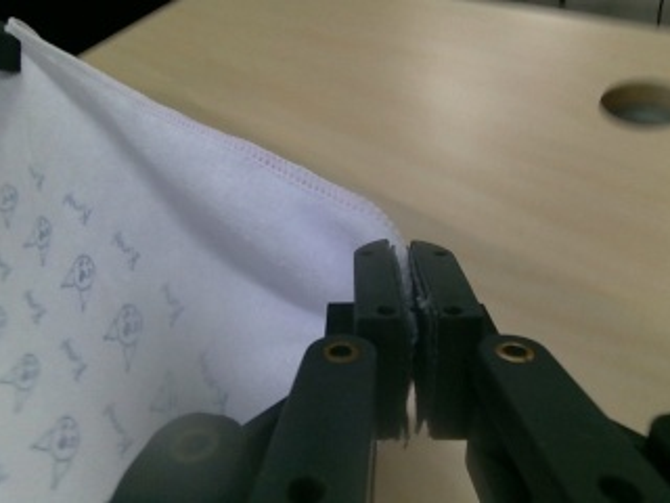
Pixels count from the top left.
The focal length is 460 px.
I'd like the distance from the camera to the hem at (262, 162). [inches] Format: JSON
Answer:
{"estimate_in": 6.4}
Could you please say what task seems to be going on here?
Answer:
A piece of printed white fabric is being held up by its edge, perhaps to spread or fold it.
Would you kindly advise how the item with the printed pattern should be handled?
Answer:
Grip the edge gently, without tugging.
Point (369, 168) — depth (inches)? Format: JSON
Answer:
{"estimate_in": 11.6}
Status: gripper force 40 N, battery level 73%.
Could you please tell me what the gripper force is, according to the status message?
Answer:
The gripper force is 40 N.
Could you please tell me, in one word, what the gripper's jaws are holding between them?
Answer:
Fabric
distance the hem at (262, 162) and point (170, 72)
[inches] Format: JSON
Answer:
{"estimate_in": 14.1}
